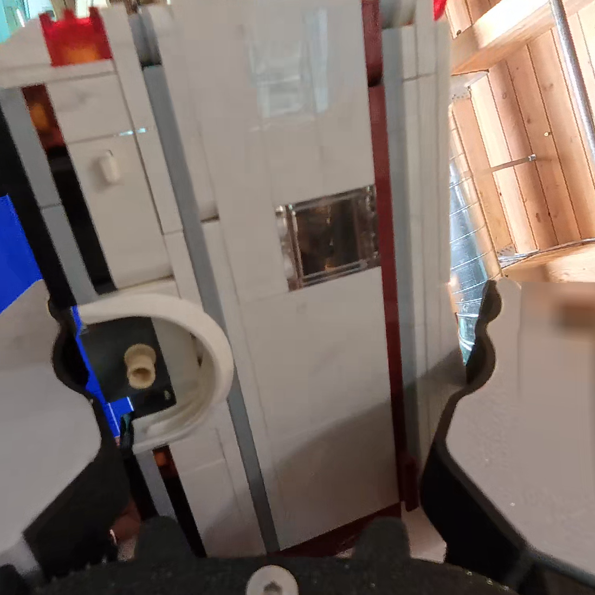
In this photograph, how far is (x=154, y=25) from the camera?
0.063 metres

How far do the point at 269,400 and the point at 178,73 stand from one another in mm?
62

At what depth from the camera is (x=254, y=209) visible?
0.077m

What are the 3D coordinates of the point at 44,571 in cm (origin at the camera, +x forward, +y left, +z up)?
(6.0, 3.6, -3.9)

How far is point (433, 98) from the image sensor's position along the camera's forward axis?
0.265ft

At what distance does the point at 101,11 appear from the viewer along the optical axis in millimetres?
62

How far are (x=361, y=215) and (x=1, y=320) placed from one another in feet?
0.272

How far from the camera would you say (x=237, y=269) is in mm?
79

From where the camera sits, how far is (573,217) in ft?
8.119

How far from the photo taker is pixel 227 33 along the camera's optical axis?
6.7 centimetres

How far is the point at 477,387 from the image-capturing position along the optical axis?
3.33 inches

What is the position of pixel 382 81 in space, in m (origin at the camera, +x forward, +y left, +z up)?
(0.077, -0.015, 0.038)

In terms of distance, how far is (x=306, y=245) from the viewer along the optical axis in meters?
0.082

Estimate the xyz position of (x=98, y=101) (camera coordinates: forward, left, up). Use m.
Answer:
(0.064, 0.030, 0.029)
